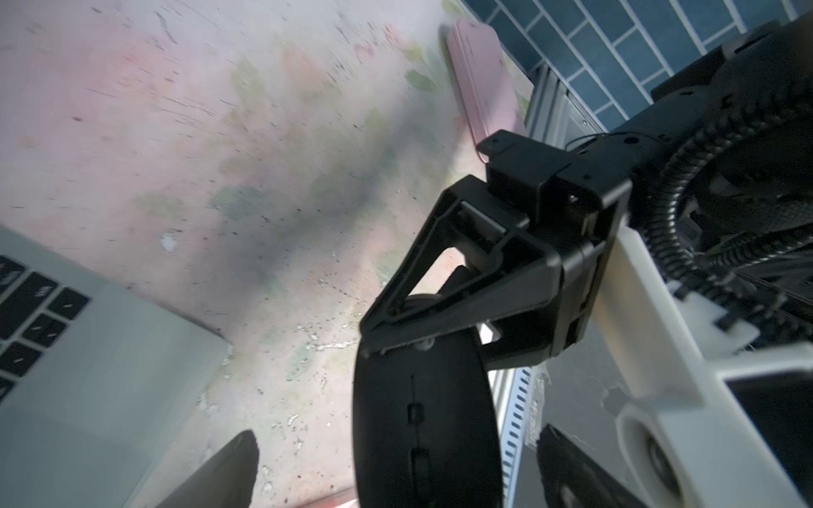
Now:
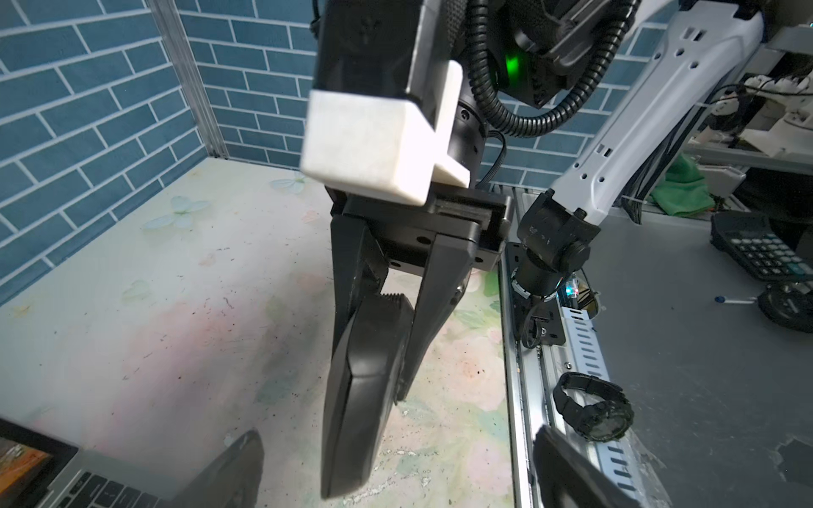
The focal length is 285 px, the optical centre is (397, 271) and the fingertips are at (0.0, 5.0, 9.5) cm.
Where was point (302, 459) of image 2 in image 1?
[266, 295]
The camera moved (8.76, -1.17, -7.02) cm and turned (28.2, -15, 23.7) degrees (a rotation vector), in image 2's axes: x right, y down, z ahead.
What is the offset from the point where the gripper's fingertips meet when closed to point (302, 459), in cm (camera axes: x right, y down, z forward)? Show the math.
Same point in image 1: (266, 295)
Lens distortion: small
With the camera's turn undone = (266, 295) rotated by (-28.2, 15, -23.7) degrees = (384, 490)
Shift in x = 384 - 302 = 82 px
Pixels from centre = 384 - 397 = -13 px
Depth = (focal length * move right - pixels from centre * move ahead) / shift = (285 * 8.76 - (-13) * (-7.02)) / 82 = (2496.6 - 91.26) / 82 = 2405.34 / 82 = 29.3 cm
Right of the camera: about -9.8 cm
Down from the camera: about 18.0 cm
From the fingertips = (right, down, depth) - fingertips = (-9.8, 18.0, 29.3) - (0.0, 5.0, 9.5) = (-9.8, 13.0, 19.8) cm
Would the fingertips close on that exact spot? no
